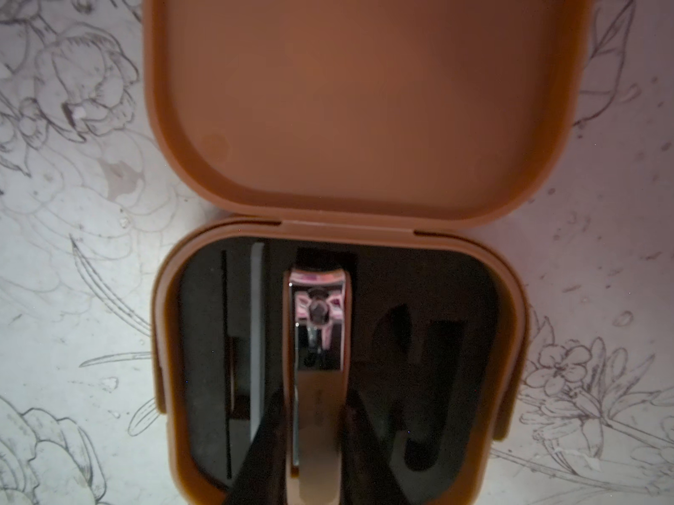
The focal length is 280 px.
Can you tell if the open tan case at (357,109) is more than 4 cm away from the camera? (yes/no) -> Yes.
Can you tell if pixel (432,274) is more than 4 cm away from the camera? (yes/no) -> Yes.
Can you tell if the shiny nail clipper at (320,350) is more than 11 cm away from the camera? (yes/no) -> No.
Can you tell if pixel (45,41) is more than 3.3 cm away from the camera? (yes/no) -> Yes.
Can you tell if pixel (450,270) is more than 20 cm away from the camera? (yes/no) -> No.
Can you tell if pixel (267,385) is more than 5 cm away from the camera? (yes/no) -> Yes.
